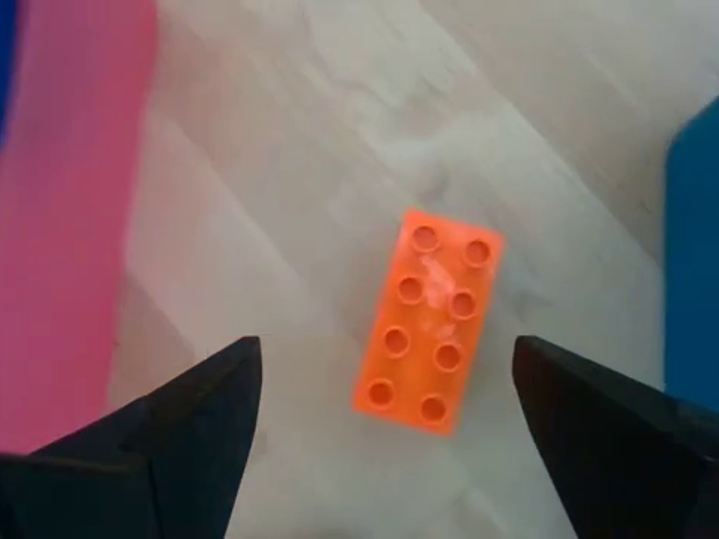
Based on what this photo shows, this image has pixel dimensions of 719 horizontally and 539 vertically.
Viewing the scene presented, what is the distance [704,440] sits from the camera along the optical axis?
0.062 metres

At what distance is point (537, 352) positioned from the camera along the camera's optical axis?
0.097 m

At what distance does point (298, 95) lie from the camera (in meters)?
0.173

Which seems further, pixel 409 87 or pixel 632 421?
pixel 409 87

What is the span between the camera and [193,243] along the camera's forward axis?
170 mm

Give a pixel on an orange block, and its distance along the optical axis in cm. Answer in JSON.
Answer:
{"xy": [436, 321], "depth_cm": 14.6}

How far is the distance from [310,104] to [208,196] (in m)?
0.049

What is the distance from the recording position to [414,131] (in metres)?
0.170

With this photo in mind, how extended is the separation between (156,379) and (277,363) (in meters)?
0.044

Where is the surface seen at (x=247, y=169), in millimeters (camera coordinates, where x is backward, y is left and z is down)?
(-171, 40, -35)

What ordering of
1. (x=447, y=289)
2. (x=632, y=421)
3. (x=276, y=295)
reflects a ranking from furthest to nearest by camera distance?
(x=276, y=295) → (x=447, y=289) → (x=632, y=421)

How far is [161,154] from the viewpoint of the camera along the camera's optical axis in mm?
173

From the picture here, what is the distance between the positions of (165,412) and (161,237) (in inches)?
4.58

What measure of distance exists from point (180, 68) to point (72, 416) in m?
0.131

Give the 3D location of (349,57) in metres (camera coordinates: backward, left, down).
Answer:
(-0.173, 0.004, -0.075)

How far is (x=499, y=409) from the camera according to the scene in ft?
0.531

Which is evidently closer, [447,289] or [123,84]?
[447,289]

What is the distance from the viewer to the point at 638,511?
0.227 feet
